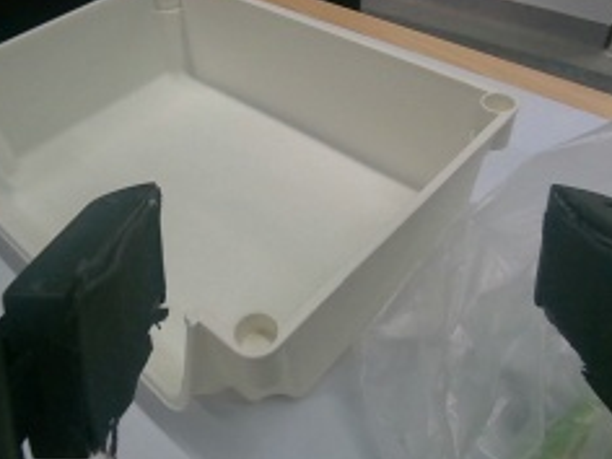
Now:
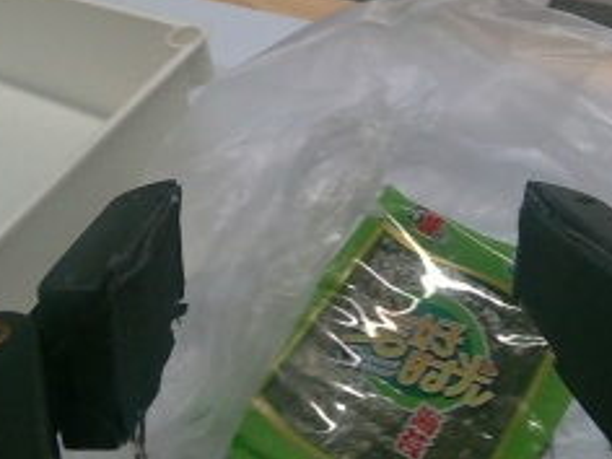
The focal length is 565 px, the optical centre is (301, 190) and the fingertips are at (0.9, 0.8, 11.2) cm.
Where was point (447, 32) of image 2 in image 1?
out of view
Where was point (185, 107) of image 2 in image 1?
[481, 168]
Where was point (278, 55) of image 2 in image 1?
[604, 138]
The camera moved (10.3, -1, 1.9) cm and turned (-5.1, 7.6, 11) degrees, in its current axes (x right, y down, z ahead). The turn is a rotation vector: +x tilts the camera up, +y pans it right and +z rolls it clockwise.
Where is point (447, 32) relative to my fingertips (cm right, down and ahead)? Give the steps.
Same point in image 1: out of view, so can't triangulate
Depth by eye ≈ 24.7 cm
Right of the camera = (x − centre x) × depth ÷ focal length = (447 − 301) × 24.7 ÷ 565 = 6.4 cm
Down from the camera = (y − centre y) × depth ÷ focal length = (32 − 190) × 24.7 ÷ 565 = -6.9 cm
From the fingertips = (right, down, depth) − fingertips = (6.4, -6.9, 24.7) − (0.9, 0.8, 11.2) = (5.5, -7.7, 13.5) cm
Is that point where the fingertips would close? no
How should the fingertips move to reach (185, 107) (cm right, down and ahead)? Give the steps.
Same point in image 1: (481, 168)
Lens distortion: small
Corrected for the turn = (481, 168) rotated by (5.1, -7.6, -11) degrees = (391, 93)
Parallax in x = 391 − 185 = 206 px
Pixels from centre = 391 − 301 = 90 px
Depth = (focal length × move right − pixels from centre × move ahead) ÷ parallax = (565 × 10.3 − 90 × 1.9) ÷ 206 = (5819.5 − 171) ÷ 206 = 5648.5 ÷ 206 = 27.4 cm
Right of the camera = (x − centre x) × depth ÷ focal length = (185 − 301) × 27.4 ÷ 565 = -5.6 cm
Down from the camera = (y − centre y) × depth ÷ focal length = (107 − 190) × 27.4 ÷ 565 = -4.0 cm
From the fingertips = (right, down, depth) − fingertips = (-5.6, -4.0, 27.4) − (0.9, 0.8, 11.2) = (-6.5, -4.8, 16.2) cm
Is that point where the fingertips would close? no
